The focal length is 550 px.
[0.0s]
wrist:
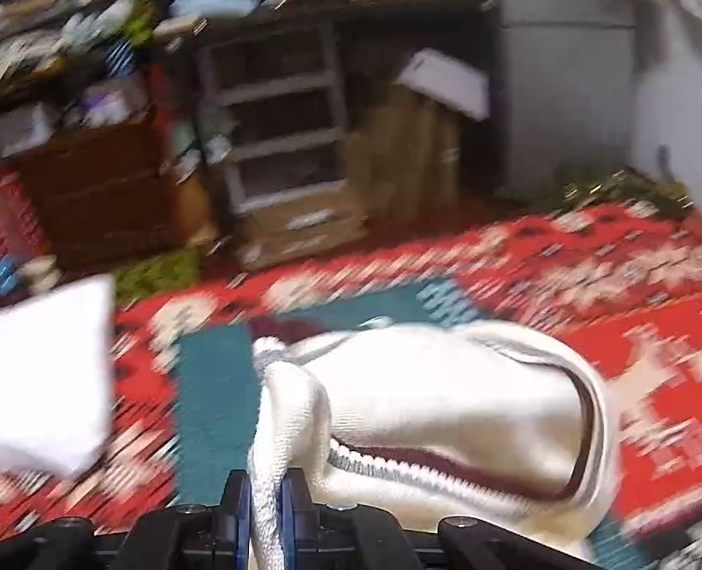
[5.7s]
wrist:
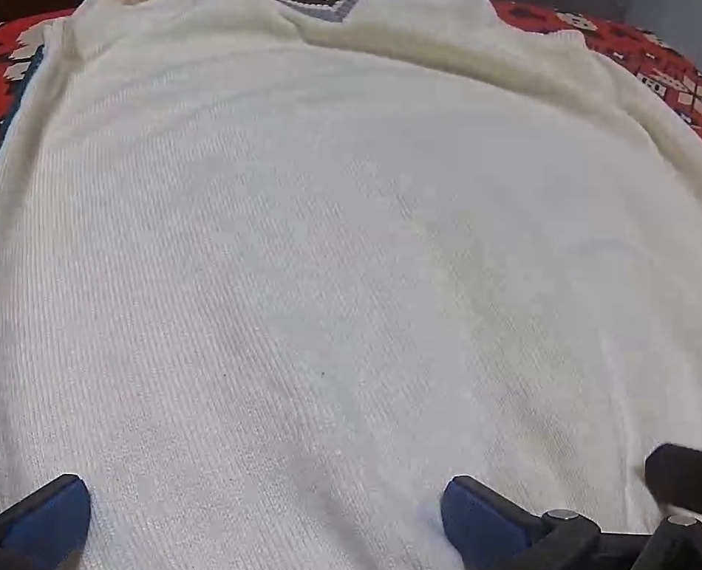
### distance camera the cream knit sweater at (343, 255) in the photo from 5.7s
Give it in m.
0.211

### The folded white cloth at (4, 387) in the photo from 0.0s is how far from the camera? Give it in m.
0.435

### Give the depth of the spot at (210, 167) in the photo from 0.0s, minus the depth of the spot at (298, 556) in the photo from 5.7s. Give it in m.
1.491

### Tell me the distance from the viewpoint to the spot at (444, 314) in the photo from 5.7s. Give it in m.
0.199

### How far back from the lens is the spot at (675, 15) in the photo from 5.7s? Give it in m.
1.420

